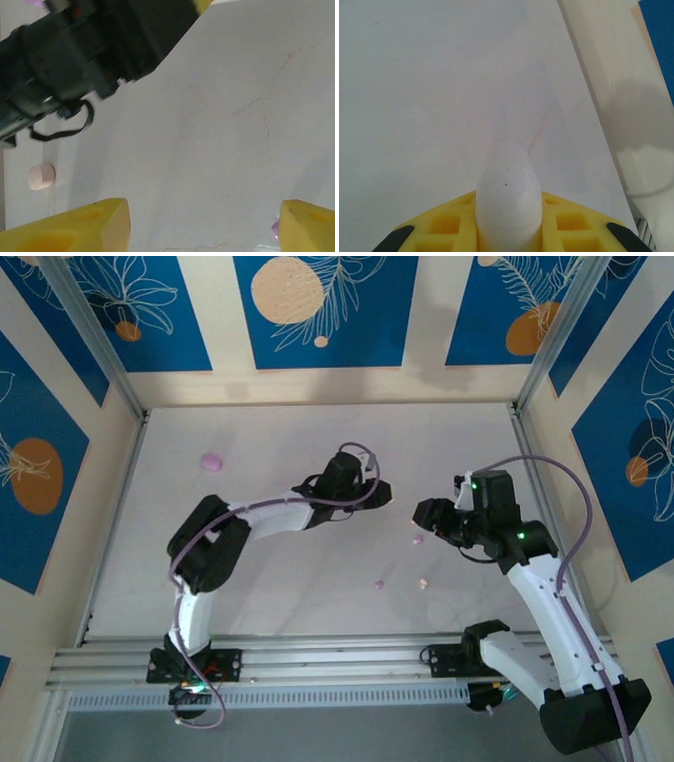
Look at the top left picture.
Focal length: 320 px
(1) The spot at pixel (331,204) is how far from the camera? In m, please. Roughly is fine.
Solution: 0.26
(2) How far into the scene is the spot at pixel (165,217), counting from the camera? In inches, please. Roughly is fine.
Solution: 16
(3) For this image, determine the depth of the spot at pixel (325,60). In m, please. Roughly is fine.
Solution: 0.25
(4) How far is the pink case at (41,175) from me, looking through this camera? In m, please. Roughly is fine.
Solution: 0.58
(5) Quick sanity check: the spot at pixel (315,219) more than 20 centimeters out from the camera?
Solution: no
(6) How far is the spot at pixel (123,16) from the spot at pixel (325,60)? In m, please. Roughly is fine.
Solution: 0.18
